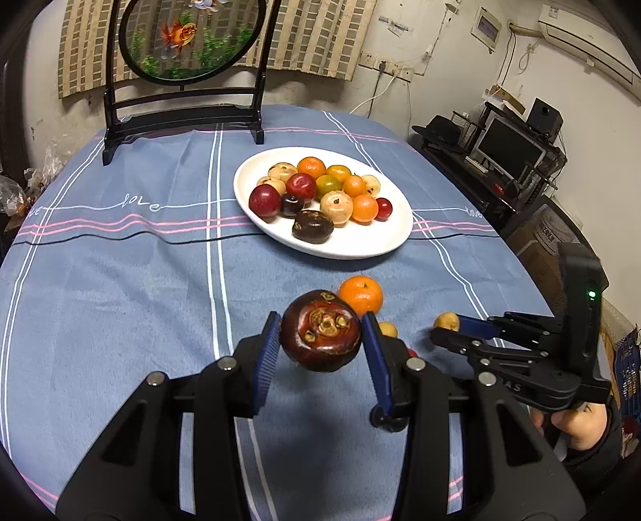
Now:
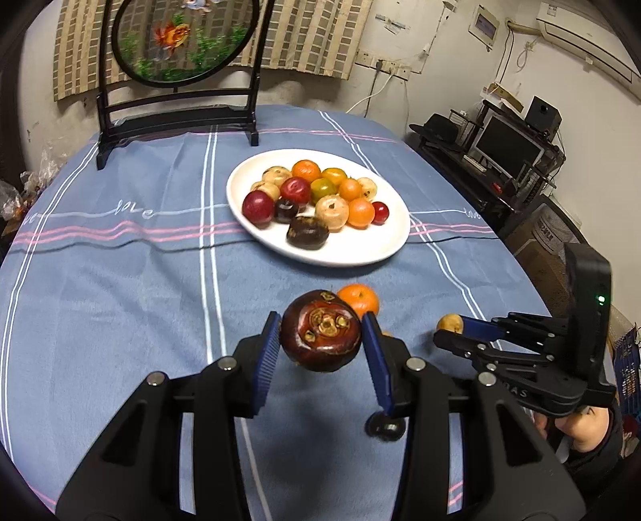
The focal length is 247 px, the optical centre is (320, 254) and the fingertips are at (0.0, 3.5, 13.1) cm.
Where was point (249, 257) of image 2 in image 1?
[255, 250]
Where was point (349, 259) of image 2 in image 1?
[354, 252]
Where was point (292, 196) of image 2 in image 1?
[298, 192]
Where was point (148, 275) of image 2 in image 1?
[155, 265]
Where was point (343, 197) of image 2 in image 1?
[347, 193]
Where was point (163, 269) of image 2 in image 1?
[170, 259]
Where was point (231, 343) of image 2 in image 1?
[236, 333]
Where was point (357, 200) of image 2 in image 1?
[361, 196]
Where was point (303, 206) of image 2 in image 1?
[308, 201]
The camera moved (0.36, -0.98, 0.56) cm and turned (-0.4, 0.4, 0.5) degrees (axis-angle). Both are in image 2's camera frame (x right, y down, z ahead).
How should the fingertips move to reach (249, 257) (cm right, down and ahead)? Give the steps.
Same point in image 1: (255, 250)
Lens distortion: small
Without the rotation = (255, 250) rotated by (0.4, -0.4, -0.5) degrees = (253, 249)
Shift in y = 249 - 257 = -8 px, too small to triangulate
Depth: about 26.4 cm
Right of the camera = (x - centre x) * depth / focal length = (249 - 320) * 26.4 / 247 = -7.6 cm
Down from the camera = (y - centre y) * depth / focal length = (257 - 254) * 26.4 / 247 = 0.3 cm
From the fingertips = (right, down, depth) - fingertips = (-7.6, 0.3, 26.4) - (0.0, 3.5, 13.1) = (-7.6, -3.2, 13.3) cm
Between the fingers? no
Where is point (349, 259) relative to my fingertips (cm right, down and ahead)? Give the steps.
Same point in image 1: (354, 252)
Lens distortion: small
Without the rotation = (354, 252) rotated by (0.4, -0.4, -0.5) degrees = (352, 250)
Shift in y = 250 - 259 = -9 px, too small to triangulate
Depth: about 25.1 cm
Right of the camera: about 3.1 cm
Down from the camera: about 0.5 cm
From the fingertips = (right, down, depth) - fingertips = (3.1, 0.5, 25.1) - (0.0, 3.5, 13.1) = (3.1, -3.0, 12.0) cm
Between the fingers? no
